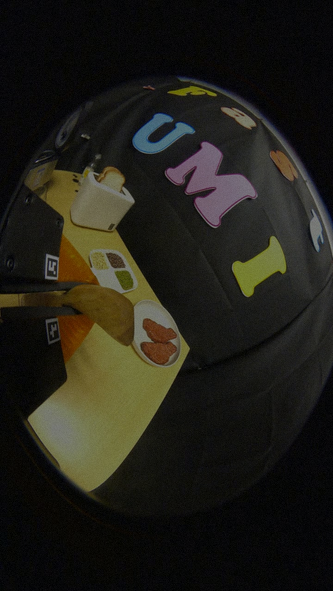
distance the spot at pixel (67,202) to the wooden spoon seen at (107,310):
61.3 cm
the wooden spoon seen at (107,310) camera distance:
9.7 cm
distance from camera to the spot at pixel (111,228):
50.6 cm
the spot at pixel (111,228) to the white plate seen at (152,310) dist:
36.6 cm
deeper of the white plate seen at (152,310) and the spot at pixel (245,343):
The spot at pixel (245,343)
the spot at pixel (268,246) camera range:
45.0 cm
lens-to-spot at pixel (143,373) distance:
32.3 cm
